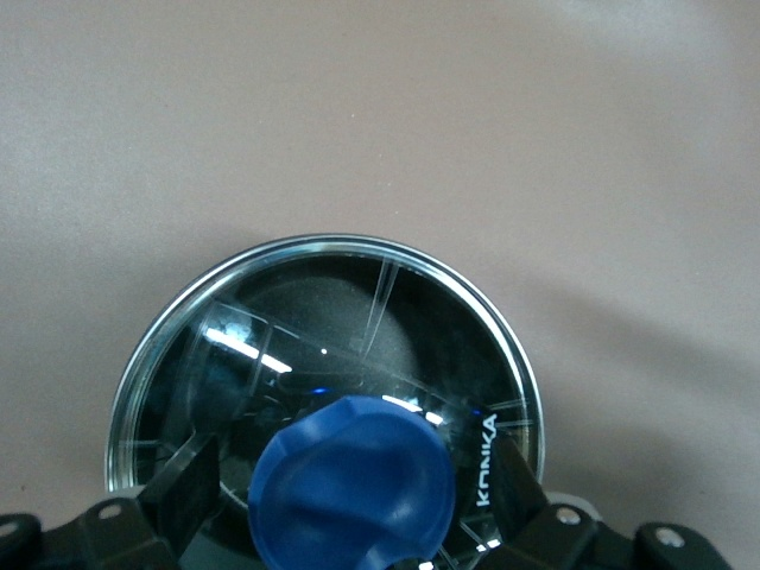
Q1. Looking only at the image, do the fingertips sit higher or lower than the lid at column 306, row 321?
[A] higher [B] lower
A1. [B]

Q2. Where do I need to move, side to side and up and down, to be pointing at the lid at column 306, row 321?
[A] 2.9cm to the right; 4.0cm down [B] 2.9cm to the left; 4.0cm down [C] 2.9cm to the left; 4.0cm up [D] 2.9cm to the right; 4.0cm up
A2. [C]

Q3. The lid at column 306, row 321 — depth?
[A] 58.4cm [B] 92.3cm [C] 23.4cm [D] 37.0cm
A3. [C]

